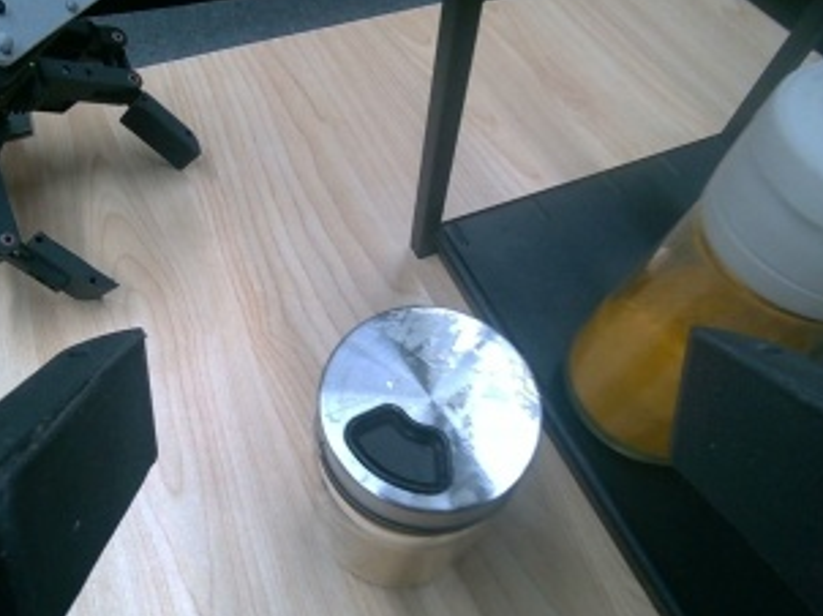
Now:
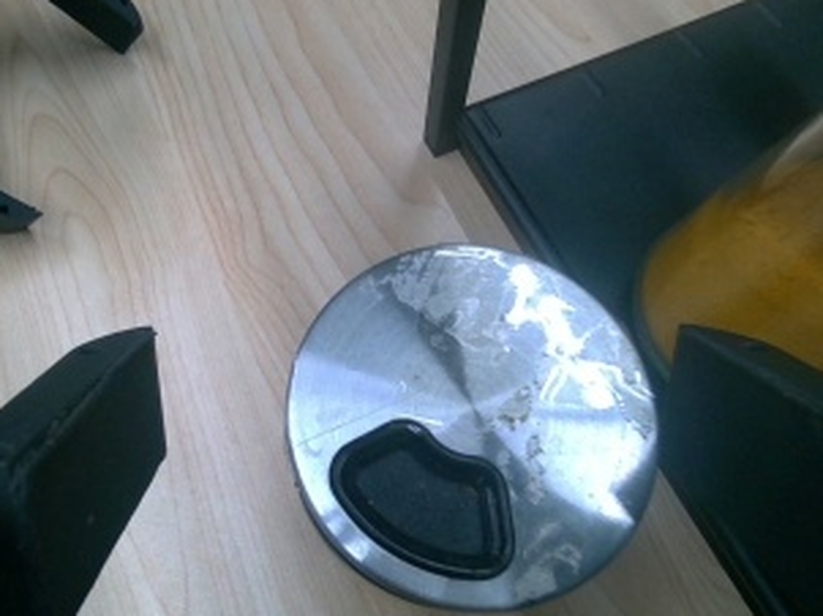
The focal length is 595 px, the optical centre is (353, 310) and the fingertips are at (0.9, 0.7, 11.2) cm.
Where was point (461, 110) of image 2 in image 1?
[439, 224]
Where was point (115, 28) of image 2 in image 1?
[180, 152]
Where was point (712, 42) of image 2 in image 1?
[629, 183]
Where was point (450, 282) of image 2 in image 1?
[420, 327]
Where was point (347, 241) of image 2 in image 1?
[348, 318]
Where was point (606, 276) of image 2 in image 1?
[545, 355]
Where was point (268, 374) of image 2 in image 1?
[283, 418]
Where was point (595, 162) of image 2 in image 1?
[541, 266]
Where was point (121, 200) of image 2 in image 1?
[172, 280]
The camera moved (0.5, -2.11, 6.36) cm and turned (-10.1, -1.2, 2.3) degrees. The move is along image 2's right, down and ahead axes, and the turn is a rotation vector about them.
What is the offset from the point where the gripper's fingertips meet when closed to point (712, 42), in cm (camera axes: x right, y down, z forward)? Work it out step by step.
In image 1: (629, 183)
Lens distortion: small
With the camera's turn undone = (629, 183) rotated by (10.1, 1.2, -2.3) degrees = (653, 53)
Parallax in x = 653 - 712 = -59 px
Pixels from centre = 653 - 353 = 300 px
Depth = (focal length * move right - pixels from centre * move ahead) / parallax = (595 * 0.5 - 300 * 6.36) / (-59) = (297.5 - 1908) / (-59) = -1610.5 / (-59) = 27.3 cm
Right of the camera ≈ 16.7 cm
Down from the camera ≈ -12.5 cm
From the fingertips = (right, down, depth) - fingertips = (16.7, -12.5, 27.3) - (0.9, 0.7, 11.2) = (15.8, -13.2, 16.1) cm
Is that point where the fingertips would close? no
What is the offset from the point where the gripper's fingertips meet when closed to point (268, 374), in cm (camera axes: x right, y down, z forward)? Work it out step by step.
In image 1: (283, 418)
Lens distortion: small
With the camera's turn undone = (283, 418) rotated by (10.1, 1.2, -2.3) degrees = (299, 314)
Parallax in y = 314 - 374 = -60 px
Pixels from centre = 314 - 310 = 4 px
Depth = (focal length * move down - pixels from centre * move ahead) / parallax = (595 * (-2.11) - 4 * 6.36) / (-60) = (-1255.45 - 25.44) / (-60) = -1280.89 / (-60) = 21.3 cm
Right of the camera = (x - centre x) * depth / focal length = (268 - 353) * 21.3 / 595 = -3.0 cm
Down from the camera = (y - centre y) * depth / focal length = (374 - 310) * 21.3 / 595 = 2.3 cm
From the fingertips = (right, down, depth) - fingertips = (-3.0, 2.3, 21.3) - (0.9, 0.7, 11.2) = (-3.9, 1.6, 10.1) cm
Is that point where the fingertips would close? no
